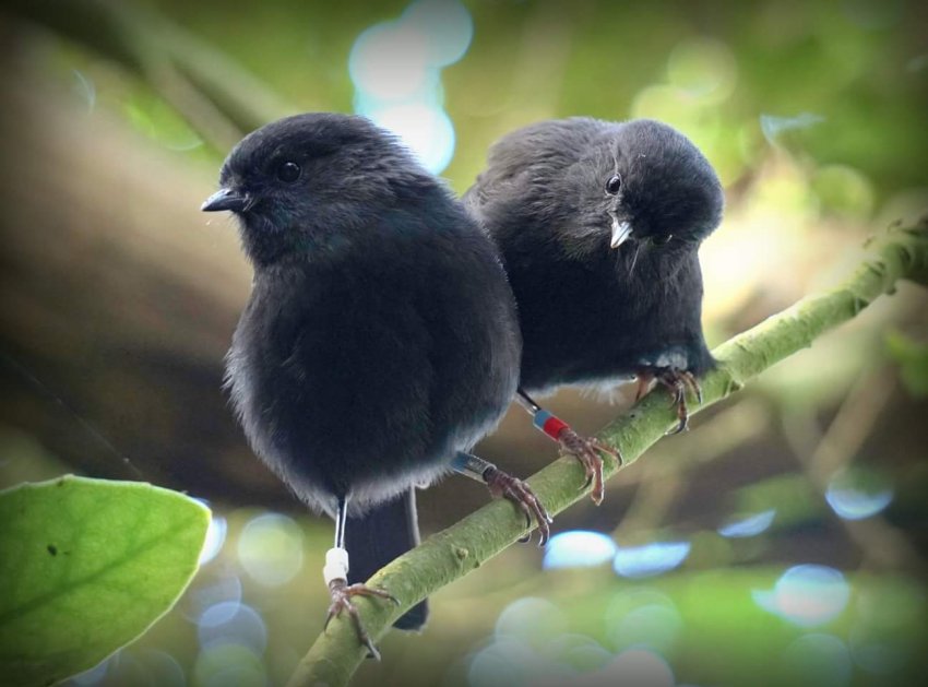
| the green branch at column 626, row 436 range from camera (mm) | 307 |
